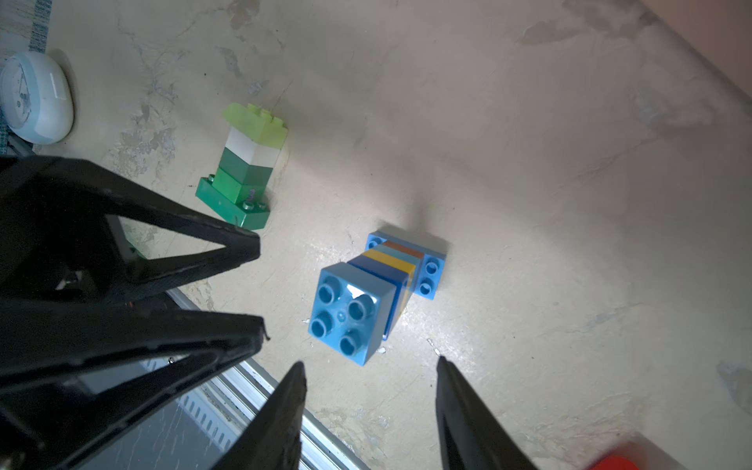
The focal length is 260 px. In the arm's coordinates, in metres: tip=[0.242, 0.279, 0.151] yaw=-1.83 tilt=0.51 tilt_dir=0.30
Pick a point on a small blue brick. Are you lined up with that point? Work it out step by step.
Small blue brick: at (432, 268)
Where the gripper would land: (416, 296)
Offset right in the image: about 0.012 m
Offset up in the image: about 0.022 m
Image right, in the arm's axes = (cos(yaw), sin(yaw)) = (cos(-1.83), sin(-1.83)) = (-0.256, -0.967)
Image up, in the arm's axes = (-sin(yaw), cos(yaw)) = (0.967, -0.256)
Move = offset right * image right + offset up * image up = 0.012 * (-0.256, -0.967) + 0.022 * (0.967, -0.256) = (0.018, -0.017) m
New position = tip + move = (0.242, 0.279) + (0.018, -0.017) = (0.260, 0.262) m
Length of the move = sqrt(0.018^2 + (-0.017)^2) = 0.025 m
Lined up (within 0.02 m)? 0.025 >= 0.02, so no
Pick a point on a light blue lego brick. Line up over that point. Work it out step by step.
Light blue lego brick: at (356, 297)
Where the gripper would land: (416, 296)
Offset right in the image: about -0.013 m
Offset up in the image: about 0.025 m
Image right, in the arm's axes = (cos(yaw), sin(yaw)) = (cos(-1.83), sin(-1.83)) = (-0.256, -0.967)
Image up, in the arm's axes = (-sin(yaw), cos(yaw)) = (0.967, -0.256)
Move = offset right * image right + offset up * image up = -0.013 * (-0.256, -0.967) + 0.025 * (0.967, -0.256) = (0.028, 0.006) m
New position = tip + move = (0.242, 0.279) + (0.028, 0.006) = (0.270, 0.285) m
Length of the move = sqrt(0.028^2 + 0.006^2) = 0.029 m
Lined up before the move (within 0.02 m)? 0.029 >= 0.02, so no
